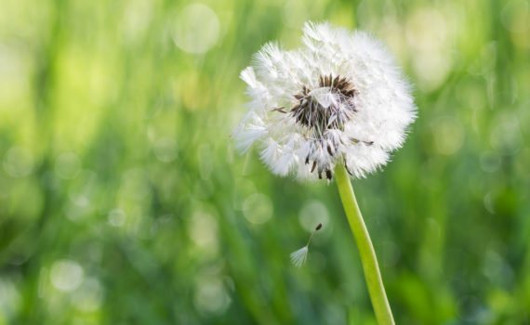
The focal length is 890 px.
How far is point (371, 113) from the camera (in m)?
0.220
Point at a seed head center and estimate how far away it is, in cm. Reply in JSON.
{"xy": [325, 105], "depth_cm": 20.9}
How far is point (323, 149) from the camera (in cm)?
20.2
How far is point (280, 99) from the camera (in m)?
0.230
